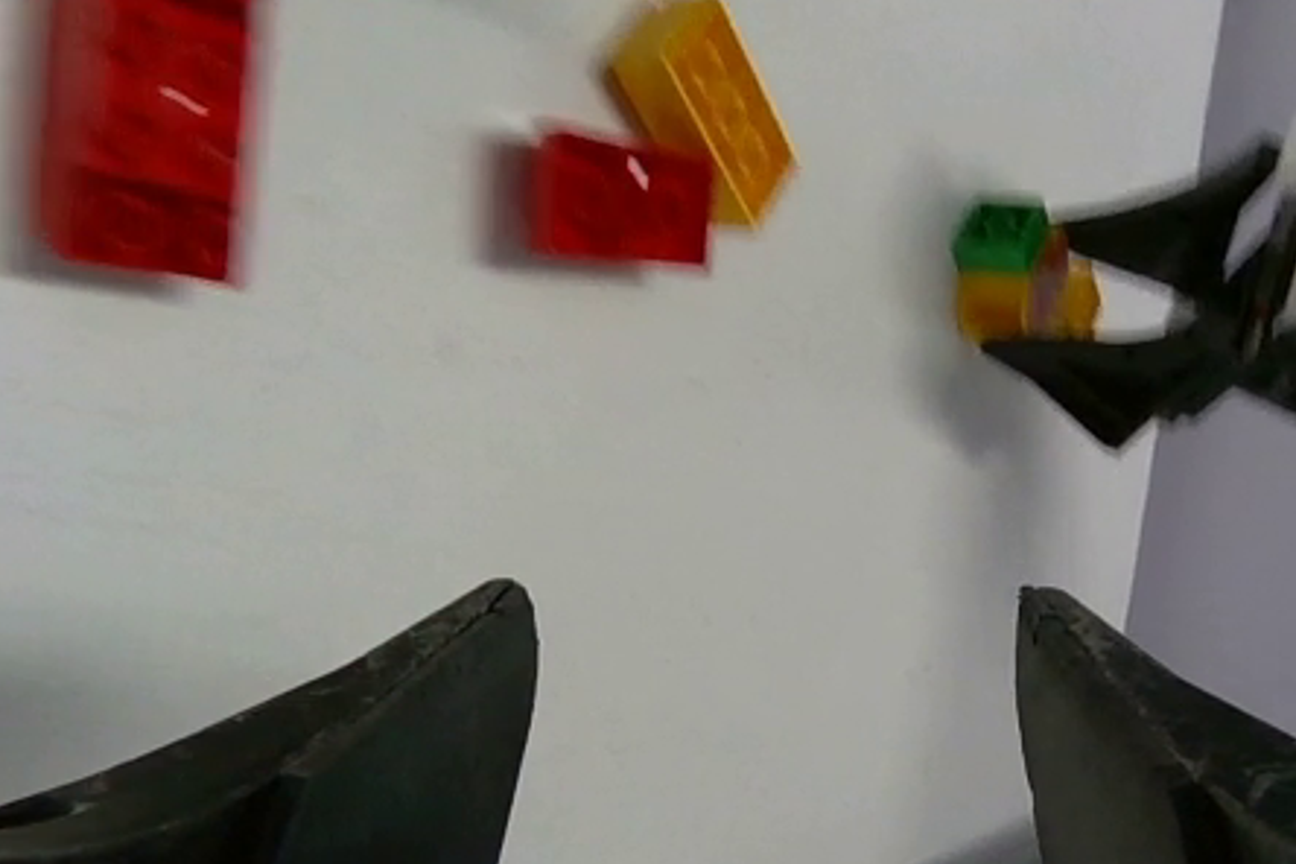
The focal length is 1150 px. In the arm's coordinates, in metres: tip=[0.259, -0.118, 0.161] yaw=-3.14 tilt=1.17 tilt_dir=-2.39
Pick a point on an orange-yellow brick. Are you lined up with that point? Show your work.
Orange-yellow brick: at (704, 97)
Going straight down, the gripper lands at: (133, 487)
Error right in the image: about 0.155 m
Error up in the image: about 0.086 m
Image right, in the arm's axes = (cos(yaw), sin(yaw)) = (cos(-3.14), sin(-3.14)) = (-1.000, -0.002)
Image up, in the arm's axes = (-sin(yaw), cos(yaw)) = (0.002, -1.000)
Move = error right * image right + error up * image up = 0.155 * (-1.000, -0.002) + 0.086 * (0.002, -1.000) = (-0.155, -0.086) m
Target = tip + move = (0.259, -0.118) + (-0.155, -0.086) = (0.104, -0.204) m
Length of the move = sqrt((-0.155)^2 + (-0.086)^2) = 0.177 m
Lined up (within 0.02 m)? 0.177 >= 0.02, so no
